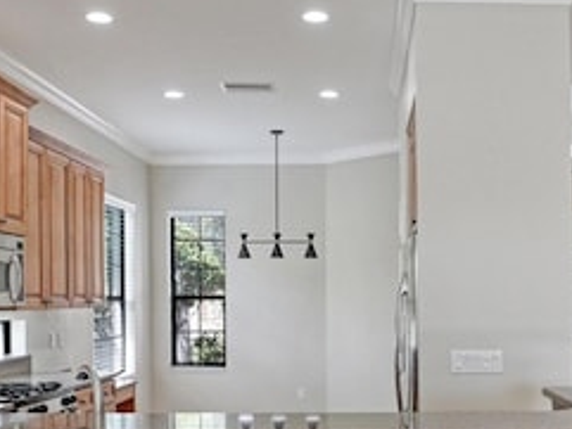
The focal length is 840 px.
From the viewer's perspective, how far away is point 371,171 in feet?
26.7

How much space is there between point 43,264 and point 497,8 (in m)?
3.04

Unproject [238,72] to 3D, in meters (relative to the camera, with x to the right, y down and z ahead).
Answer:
(-0.28, -0.89, 5.47)

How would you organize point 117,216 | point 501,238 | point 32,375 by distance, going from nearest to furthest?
point 501,238 < point 32,375 < point 117,216

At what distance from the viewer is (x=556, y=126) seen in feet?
12.3

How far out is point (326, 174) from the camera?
8.50m

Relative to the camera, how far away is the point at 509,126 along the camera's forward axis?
148 inches

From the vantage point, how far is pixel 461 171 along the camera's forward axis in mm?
3756

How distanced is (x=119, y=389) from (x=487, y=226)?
3.96m

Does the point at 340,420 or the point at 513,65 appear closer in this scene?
the point at 340,420

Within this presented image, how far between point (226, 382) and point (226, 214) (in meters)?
1.69

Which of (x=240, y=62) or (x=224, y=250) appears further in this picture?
(x=224, y=250)

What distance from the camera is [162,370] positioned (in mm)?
8434

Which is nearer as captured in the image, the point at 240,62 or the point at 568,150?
the point at 568,150

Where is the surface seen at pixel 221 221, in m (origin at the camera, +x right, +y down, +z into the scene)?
(-0.63, 0.08, 8.59)

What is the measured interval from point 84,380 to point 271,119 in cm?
263

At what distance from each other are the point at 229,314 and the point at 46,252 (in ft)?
11.2

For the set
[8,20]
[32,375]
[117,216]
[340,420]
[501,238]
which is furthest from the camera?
[117,216]

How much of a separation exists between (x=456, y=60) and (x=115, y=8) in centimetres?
171

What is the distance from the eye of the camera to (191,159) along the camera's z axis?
28.2ft

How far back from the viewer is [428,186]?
148 inches

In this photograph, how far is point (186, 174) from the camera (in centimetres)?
867

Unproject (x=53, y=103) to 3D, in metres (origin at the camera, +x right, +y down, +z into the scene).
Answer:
(-1.61, -0.77, 6.20)
